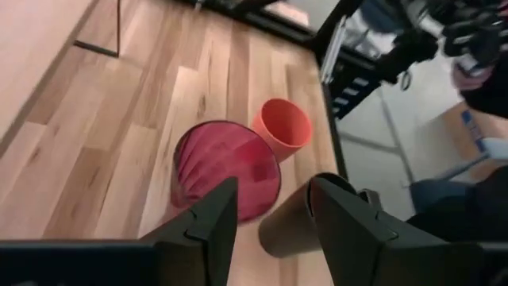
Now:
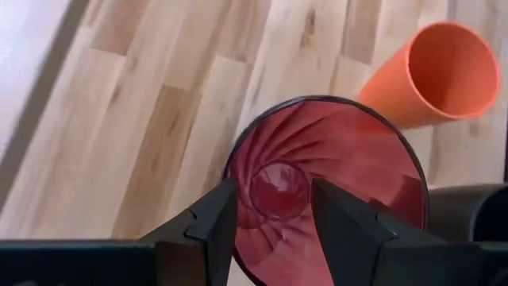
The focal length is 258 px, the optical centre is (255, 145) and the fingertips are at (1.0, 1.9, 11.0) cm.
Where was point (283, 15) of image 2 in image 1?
[183, 98]
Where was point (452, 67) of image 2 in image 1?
[288, 122]
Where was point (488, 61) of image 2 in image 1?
[303, 117]
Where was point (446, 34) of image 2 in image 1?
[278, 104]
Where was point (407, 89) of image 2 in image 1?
[266, 135]
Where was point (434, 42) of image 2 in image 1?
[273, 108]
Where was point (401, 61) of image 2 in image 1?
[257, 118]
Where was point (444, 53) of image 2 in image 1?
[282, 115]
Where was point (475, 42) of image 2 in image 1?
[294, 107]
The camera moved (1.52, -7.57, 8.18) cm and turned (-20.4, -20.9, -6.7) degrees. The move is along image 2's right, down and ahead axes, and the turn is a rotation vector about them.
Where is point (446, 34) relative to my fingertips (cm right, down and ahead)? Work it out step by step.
Match in image 1: (278, 104)
Lens distortion: too large to triangulate
Estimated depth ≈ 20.8 cm
Right of the camera ≈ 15.6 cm
Down from the camera ≈ -9.1 cm
Offset = (right, down, depth) - fingertips = (15.6, -9.1, 20.8) - (1.0, 1.9, 11.0) = (14.6, -11.0, 9.8) cm
Would the fingertips close on that exact spot? no
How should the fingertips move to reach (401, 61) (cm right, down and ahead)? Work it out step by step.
Match in image 1: (257, 118)
Lens distortion: small
With the camera's turn undone = (257, 118) rotated by (20.4, 20.9, 6.7) degrees = (373, 16)
Disparity in y = 16 - 61 = -45 px
Pixels from centre = 16 - 145 = -129 px
Depth = (focal length · move down - pixels from centre · move ahead) / disparity = (258 · (-7.57) - (-129) · 8.18) / (-45) = (-1953.06 - (-1055.22)) / (-45) = -897.84 / (-45) = 20.0 cm
Right of the camera = (x - centre x) · depth / focal length = (401 - 255) · 20.0 / 258 = 11.3 cm
Down from the camera = (y - centre y) · depth / focal length = (61 - 145) · 20.0 / 258 = -6.5 cm
Offset = (right, down, depth) - fingertips = (11.3, -6.5, 20.0) - (1.0, 1.9, 11.0) = (10.3, -8.4, 9.0) cm
Would the fingertips close on that exact spot? no
